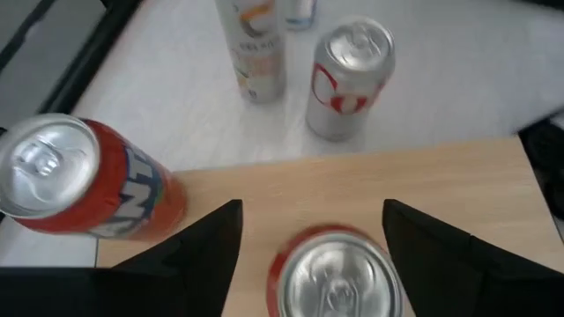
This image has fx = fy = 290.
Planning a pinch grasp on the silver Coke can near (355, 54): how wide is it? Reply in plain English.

0.060 metres

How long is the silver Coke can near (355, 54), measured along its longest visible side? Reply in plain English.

Estimated 0.124 metres.

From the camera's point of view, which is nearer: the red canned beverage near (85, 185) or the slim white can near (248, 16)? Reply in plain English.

The nearer one is the red canned beverage.

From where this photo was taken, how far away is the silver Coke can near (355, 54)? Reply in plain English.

It's about 0.217 metres away.

